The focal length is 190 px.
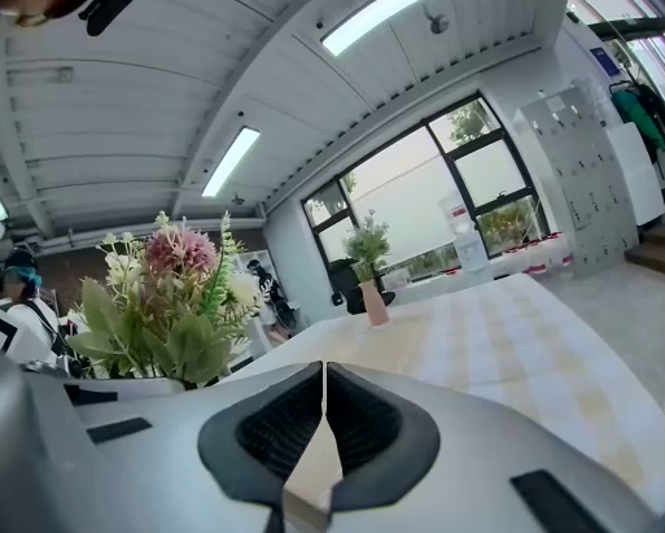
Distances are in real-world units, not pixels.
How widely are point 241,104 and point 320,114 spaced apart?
1002 mm

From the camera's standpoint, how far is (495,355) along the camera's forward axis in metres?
0.216

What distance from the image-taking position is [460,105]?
2.018 meters

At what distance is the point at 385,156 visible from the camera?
2.792 m

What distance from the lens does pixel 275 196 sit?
3616 mm

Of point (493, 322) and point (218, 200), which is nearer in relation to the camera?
point (493, 322)

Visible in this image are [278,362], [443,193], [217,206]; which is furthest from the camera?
[217,206]

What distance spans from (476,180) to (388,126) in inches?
56.07

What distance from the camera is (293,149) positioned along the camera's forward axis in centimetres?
261.5

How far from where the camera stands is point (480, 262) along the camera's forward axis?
1849 mm

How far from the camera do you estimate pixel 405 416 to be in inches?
2.76

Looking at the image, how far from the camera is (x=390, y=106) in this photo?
219.9cm

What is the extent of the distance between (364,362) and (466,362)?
0.616 ft

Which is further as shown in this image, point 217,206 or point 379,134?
point 217,206

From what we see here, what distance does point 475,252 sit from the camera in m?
1.866

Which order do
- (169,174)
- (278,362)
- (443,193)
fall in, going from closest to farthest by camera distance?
(278,362)
(169,174)
(443,193)

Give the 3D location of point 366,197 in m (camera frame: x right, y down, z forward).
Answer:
(0.554, -1.126, 3.091)

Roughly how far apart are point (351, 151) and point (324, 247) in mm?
1727

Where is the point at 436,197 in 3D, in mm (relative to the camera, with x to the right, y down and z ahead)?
(1476, -979, 2531)

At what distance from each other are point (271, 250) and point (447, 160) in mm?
3554

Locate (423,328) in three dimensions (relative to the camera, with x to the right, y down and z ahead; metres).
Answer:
(0.204, 0.139, 0.407)

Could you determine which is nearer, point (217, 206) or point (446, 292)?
point (446, 292)

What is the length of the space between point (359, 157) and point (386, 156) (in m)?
0.437
